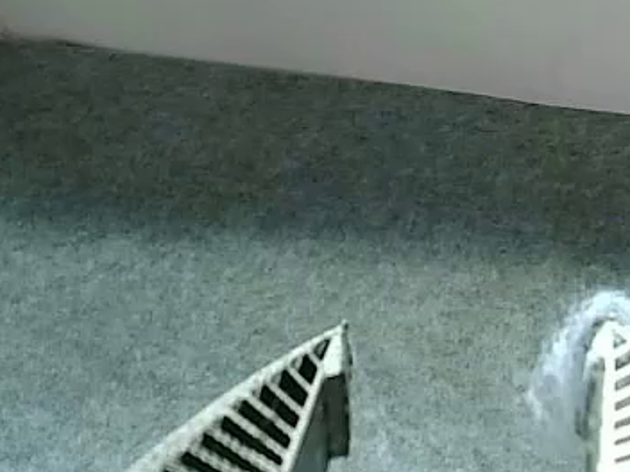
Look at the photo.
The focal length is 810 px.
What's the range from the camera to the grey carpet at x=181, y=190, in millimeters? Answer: 468
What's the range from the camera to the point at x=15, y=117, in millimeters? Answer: 524
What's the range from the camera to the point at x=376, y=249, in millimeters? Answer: 421
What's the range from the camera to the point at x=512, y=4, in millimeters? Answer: 399
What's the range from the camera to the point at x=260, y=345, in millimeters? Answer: 405
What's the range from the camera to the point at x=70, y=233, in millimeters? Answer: 467
